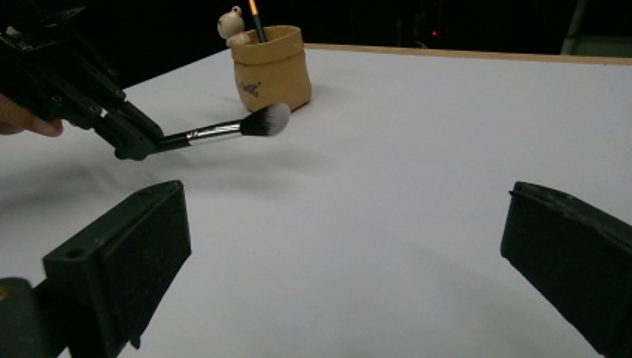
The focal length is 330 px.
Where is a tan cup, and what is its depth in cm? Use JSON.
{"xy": [270, 66], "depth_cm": 31.6}
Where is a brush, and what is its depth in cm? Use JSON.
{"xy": [264, 123], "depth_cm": 22.9}
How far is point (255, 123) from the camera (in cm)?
23.1
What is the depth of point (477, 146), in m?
0.244
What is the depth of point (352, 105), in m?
0.341
